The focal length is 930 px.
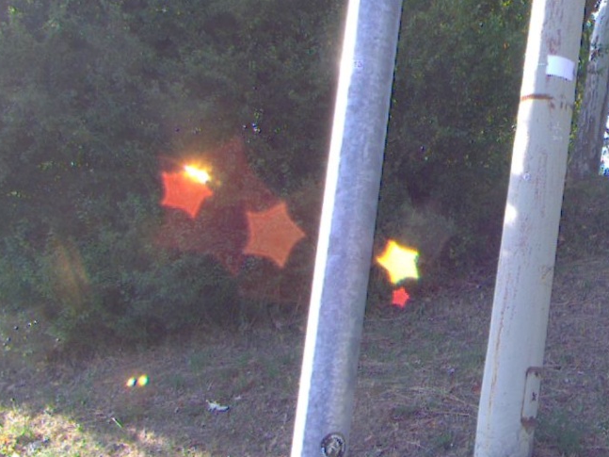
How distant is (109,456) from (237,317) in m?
2.89

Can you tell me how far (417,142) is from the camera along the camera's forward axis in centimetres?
1018

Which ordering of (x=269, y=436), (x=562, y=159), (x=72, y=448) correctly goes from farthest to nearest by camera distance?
(x=72, y=448) → (x=269, y=436) → (x=562, y=159)

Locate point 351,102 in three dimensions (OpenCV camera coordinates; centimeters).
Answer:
(14, -35, 281)

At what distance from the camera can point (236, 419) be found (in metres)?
7.02

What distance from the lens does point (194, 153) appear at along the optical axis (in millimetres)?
9956

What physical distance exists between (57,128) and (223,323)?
7.22ft

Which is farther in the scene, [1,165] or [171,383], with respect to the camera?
[1,165]

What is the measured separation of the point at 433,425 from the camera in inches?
244

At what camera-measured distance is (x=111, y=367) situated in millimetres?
8894

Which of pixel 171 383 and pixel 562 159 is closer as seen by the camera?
pixel 562 159

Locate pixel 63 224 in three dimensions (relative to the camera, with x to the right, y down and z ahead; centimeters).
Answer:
(-226, 1, 1002)

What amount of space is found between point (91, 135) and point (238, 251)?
1.59m

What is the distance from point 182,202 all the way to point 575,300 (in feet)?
13.4

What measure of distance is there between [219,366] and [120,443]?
1414mm

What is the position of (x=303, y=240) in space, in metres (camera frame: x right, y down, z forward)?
(0.01, 0.13, 9.83)

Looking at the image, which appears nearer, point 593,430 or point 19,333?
point 593,430

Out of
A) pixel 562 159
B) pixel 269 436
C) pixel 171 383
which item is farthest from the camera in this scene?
pixel 171 383

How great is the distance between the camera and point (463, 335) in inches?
335

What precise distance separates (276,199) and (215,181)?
0.61 metres

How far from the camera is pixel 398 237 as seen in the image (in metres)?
9.85

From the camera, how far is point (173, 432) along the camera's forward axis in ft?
23.3

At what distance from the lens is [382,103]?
287 centimetres
